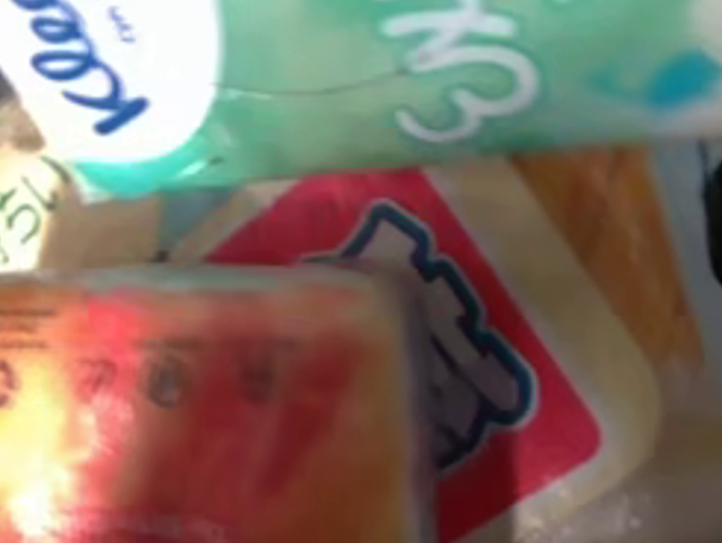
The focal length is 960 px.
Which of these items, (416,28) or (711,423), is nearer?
(416,28)

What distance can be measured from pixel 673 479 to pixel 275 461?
0.147 feet

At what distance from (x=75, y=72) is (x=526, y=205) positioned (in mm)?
46

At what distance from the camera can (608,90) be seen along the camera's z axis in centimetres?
8.0

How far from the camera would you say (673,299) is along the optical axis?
0.10 meters

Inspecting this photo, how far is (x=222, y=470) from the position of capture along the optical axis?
0.08m

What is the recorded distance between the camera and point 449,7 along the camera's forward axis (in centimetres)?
7.5

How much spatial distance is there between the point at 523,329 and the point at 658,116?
0.088 feet

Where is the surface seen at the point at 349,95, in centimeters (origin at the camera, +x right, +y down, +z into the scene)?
(-0.1, -1.5, 8.3)

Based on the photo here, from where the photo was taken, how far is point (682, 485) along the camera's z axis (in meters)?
0.10

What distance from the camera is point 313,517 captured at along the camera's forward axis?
78 mm

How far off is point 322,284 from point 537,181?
1.19 inches

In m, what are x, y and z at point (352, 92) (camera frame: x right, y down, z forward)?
(-0.001, -0.015, 0.082)

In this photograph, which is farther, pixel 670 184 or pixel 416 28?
pixel 670 184

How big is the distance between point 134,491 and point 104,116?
0.112ft

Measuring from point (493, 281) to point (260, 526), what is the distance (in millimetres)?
38

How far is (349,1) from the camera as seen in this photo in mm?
75

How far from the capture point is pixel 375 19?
76mm

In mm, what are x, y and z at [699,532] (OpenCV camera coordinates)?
(35, 27, 98)

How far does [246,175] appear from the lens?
0.09m
